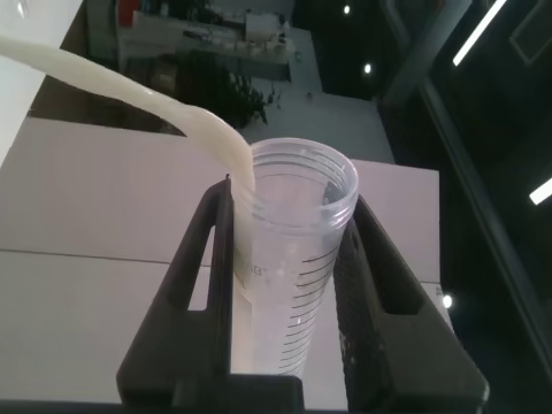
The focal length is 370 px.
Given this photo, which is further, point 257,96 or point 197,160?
point 257,96

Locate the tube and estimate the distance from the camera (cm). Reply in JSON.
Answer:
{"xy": [285, 276], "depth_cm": 11.2}

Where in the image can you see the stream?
[114,79]

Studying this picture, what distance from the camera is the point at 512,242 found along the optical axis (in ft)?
12.29

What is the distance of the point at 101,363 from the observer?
0.89 meters

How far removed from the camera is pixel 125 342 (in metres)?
0.94

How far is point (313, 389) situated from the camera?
3.392 feet

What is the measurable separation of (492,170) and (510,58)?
3.542 ft

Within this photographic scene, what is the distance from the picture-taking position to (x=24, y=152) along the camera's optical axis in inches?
41.82

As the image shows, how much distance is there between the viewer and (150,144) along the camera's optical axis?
1.16 m

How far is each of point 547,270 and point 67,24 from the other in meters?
4.06

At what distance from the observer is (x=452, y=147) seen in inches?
159.86

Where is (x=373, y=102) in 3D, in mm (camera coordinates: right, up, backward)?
(1238, 1337, -4902)

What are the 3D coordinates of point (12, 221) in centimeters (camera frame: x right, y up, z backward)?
(-75.3, -4.1, -100.5)

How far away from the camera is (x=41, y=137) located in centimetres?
108.7

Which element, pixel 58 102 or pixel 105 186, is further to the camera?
pixel 58 102

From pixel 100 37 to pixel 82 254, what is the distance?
240.0cm

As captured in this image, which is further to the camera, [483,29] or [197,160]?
[483,29]

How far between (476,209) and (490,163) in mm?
532
